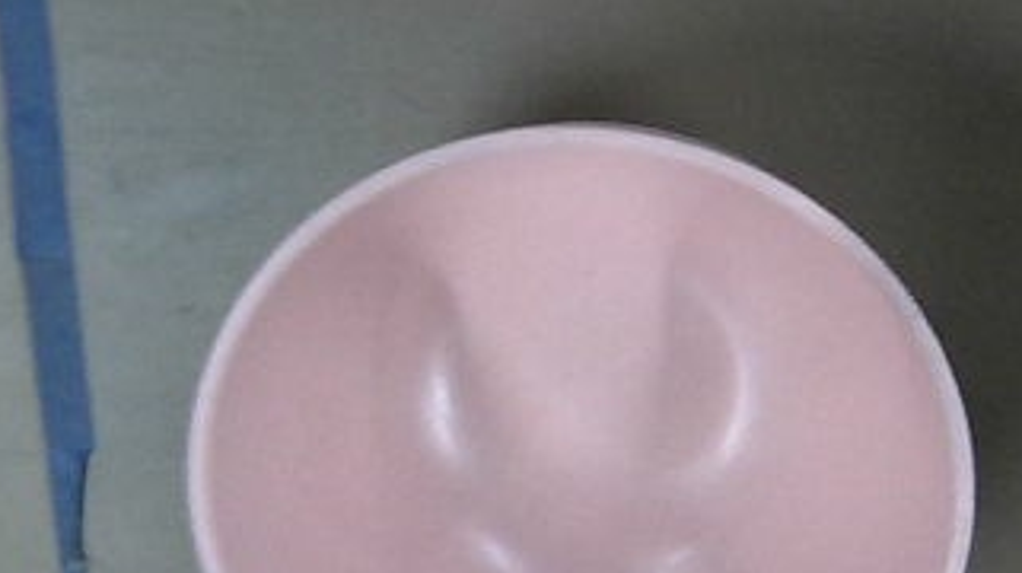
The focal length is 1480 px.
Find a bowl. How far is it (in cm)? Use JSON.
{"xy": [581, 453], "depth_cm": 28.1}
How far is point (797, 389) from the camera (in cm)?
26.4
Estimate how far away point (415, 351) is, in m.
0.272
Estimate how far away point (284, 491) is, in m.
0.247
